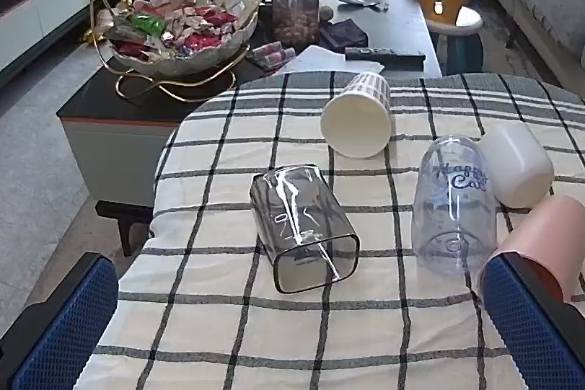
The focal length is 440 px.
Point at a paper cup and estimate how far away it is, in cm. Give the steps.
Position in the image: (355, 120)
Edges: (321, 119), (391, 113)
Span in pixels = sqrt((391 - 321)^2 + (119 - 113)^2) = 70 px
Actual span: about 7.4 cm
Distance from the camera = focal length * actual span / span in pixels = 440 * 7.4 / 70 = 46.5 cm
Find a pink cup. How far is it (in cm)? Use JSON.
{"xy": [551, 238], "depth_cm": 29.0}
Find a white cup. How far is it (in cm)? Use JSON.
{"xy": [519, 166], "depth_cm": 38.4}
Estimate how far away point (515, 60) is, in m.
1.782
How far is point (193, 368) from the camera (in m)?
0.286
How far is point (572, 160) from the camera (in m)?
0.458
